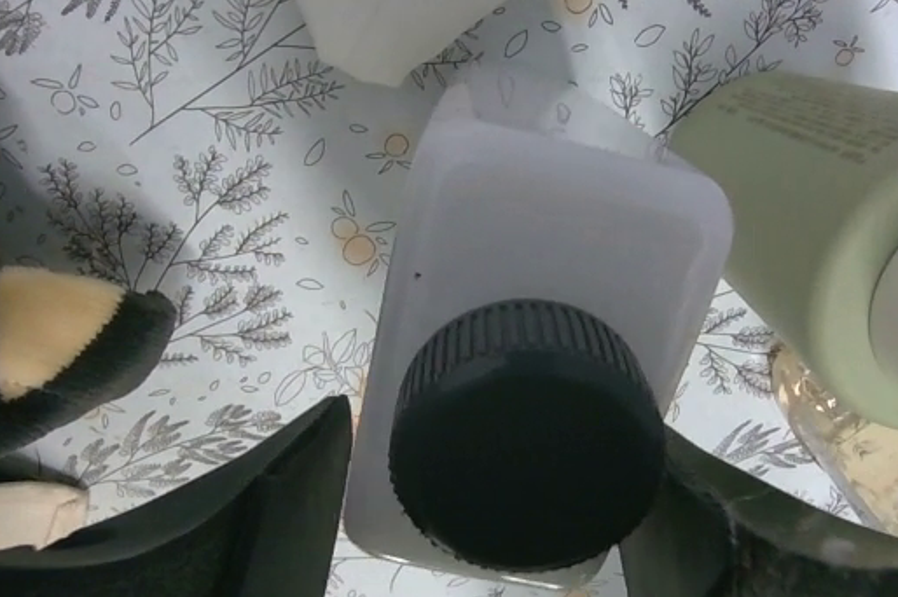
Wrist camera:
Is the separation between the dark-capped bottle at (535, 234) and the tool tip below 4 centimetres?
No.

